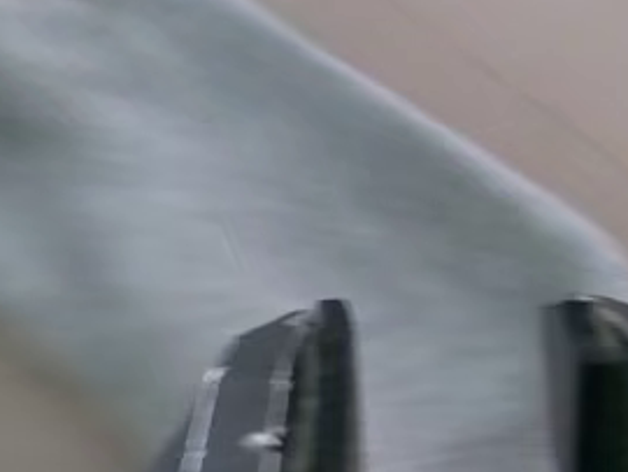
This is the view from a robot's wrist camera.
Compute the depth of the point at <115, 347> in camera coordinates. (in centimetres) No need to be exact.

It's about 15 centimetres away.

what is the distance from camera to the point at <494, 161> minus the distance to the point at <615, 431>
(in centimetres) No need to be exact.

By about 8 centimetres.

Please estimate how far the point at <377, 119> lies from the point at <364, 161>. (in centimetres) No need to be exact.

It's about 1 centimetre.

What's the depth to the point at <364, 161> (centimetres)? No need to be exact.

About 17 centimetres.

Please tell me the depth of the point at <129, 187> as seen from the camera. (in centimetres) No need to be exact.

The point at <129, 187> sits about 17 centimetres away.

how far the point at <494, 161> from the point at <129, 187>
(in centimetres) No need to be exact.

Just about 7 centimetres.

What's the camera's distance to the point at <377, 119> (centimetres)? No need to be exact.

Somewhere near 17 centimetres.

